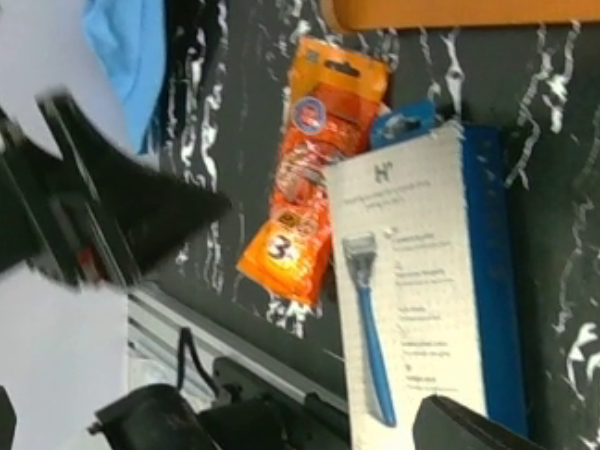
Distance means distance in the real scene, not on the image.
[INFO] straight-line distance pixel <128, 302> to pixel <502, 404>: 540 mm
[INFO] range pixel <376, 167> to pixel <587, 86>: 118 mm
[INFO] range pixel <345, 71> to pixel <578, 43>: 158 mm
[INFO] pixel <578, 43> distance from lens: 375 mm
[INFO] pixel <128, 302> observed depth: 832 mm
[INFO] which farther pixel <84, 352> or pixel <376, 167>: pixel <84, 352>
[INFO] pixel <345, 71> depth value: 494 mm
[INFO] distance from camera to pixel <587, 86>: 372 mm
